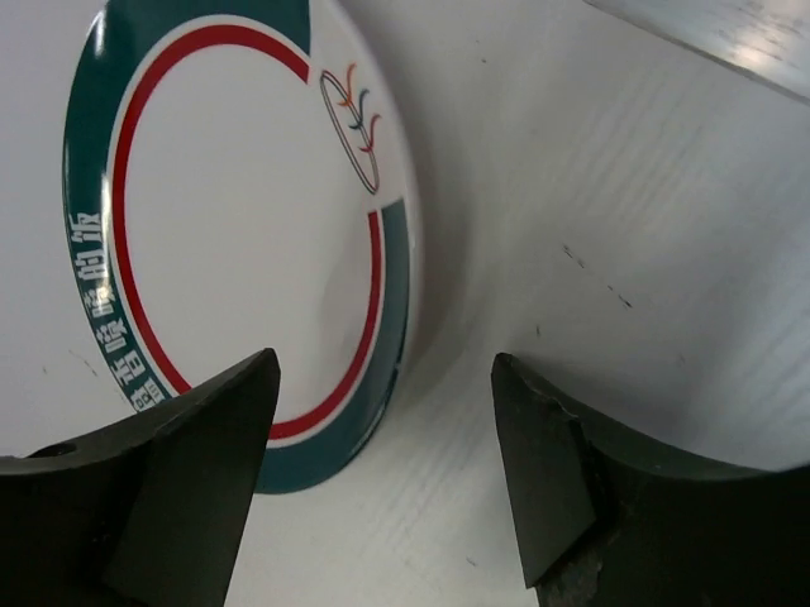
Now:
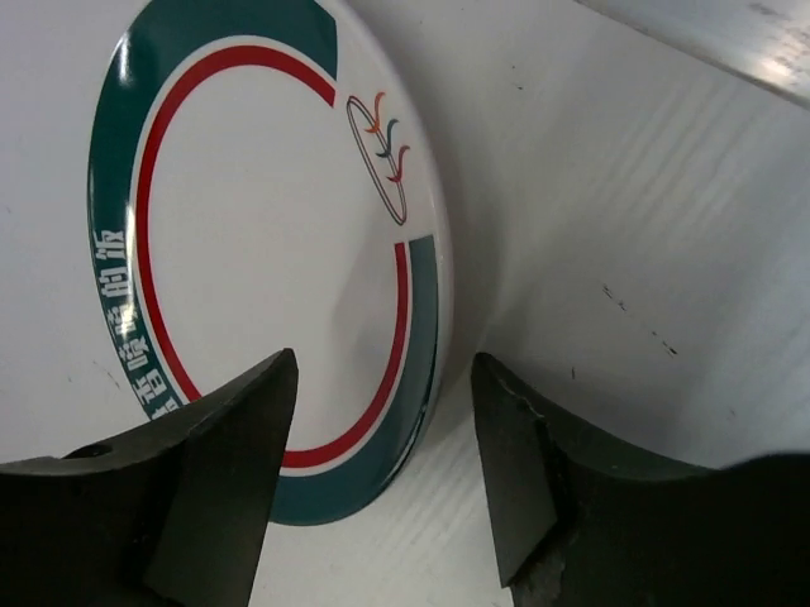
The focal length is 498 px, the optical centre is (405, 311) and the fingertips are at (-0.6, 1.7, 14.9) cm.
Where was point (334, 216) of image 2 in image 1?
[310, 190]
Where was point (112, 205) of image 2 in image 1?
[88, 186]
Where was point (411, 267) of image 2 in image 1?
[384, 234]
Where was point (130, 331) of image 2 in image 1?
[108, 314]
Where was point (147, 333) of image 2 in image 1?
[124, 314]
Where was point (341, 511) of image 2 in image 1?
[317, 477]
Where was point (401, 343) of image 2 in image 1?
[375, 310]
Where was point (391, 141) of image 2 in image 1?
[363, 111]
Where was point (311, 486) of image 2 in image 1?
[289, 455]
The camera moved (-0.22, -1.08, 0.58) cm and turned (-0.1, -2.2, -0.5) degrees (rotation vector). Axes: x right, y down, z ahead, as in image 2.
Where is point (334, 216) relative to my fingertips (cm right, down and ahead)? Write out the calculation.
Match in image 1: (310, 190)
Lens distortion: small
Corrected for the turn = (310, 190) rotated by (0.1, 2.2, 0.5) degrees = (331, 189)
Parallax in y = 189 - 216 = -27 px
Pixels from centre = 189 - 311 = -122 px
Depth = (focal length · move down - pixels from centre · move ahead) / parallax = (498 · (-1.08) - (-122) · 0.58) / (-27) = (-537.84 - (-70.76)) / (-27) = -467.08 / (-27) = 17.3 cm
Right of the camera = (x - centre x) · depth / focal length = (334 - 405) · 17.3 / 498 = -2.5 cm
Down from the camera = (y - centre y) · depth / focal length = (216 - 311) · 17.3 / 498 = -3.3 cm
Offset = (right, down, depth) - fingertips = (-2.5, -3.3, 17.3) - (-0.6, 1.7, 14.9) = (-1.9, -5.0, 2.4) cm
Would the fingertips close on that exact spot? no
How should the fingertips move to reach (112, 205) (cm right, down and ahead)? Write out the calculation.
Match in image 1: (88, 186)
Lens distortion: small
Corrected for the turn = (88, 186) rotated by (0.1, 2.2, 0.5) degrees = (115, 185)
Parallax in y = 185 - 205 = -20 px
Pixels from centre = 185 - 311 = -126 px
Depth = (focal length · move down - pixels from centre · move ahead) / parallax = (498 · (-1.08) - (-126) · 0.58) / (-20) = (-537.84 - (-73.08)) / (-20) = -464.76 / (-20) = 23.2 cm
Right of the camera ≈ -13.9 cm
Down from the camera ≈ -5.0 cm
Offset = (right, down, depth) - fingertips = (-13.9, -5.0, 23.2) - (-0.6, 1.7, 14.9) = (-13.3, -6.7, 8.3) cm
Would the fingertips close on that exact spot? no
